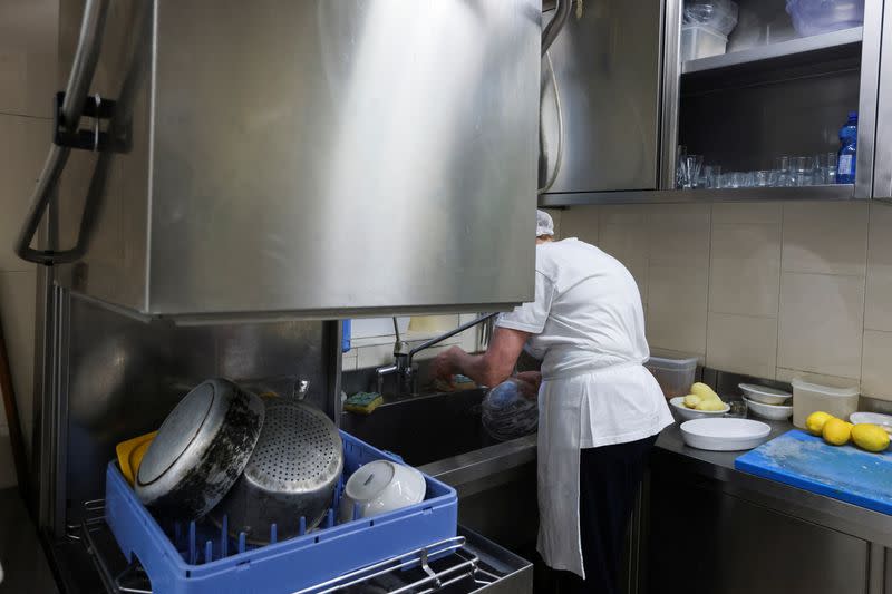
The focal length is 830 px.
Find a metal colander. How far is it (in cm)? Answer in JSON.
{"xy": [285, 474], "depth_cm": 140.3}
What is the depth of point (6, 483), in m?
1.763
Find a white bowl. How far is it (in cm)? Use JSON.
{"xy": [725, 434], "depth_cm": 237.0}
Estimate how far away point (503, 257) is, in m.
1.404
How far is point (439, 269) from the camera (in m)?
1.340
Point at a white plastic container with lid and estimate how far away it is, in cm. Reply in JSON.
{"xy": [823, 399], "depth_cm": 245.8}
